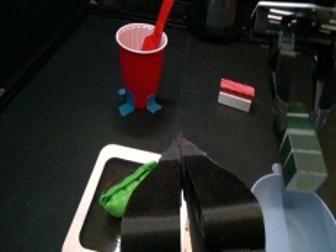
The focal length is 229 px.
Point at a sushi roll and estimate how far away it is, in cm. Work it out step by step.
Pixel: (239, 96)
Endpoints: (220, 90), (252, 100)
Apparent span = √((252 − 220)² + (100 − 90)²) = 34 px
Actual span ≈ 7.1 cm
Distance from the camera = focal length × actual span ÷ apparent span = 229 × 7.1 ÷ 34 = 47.8 cm
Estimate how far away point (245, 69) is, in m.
0.620
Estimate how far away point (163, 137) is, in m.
0.446
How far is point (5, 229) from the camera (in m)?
0.318
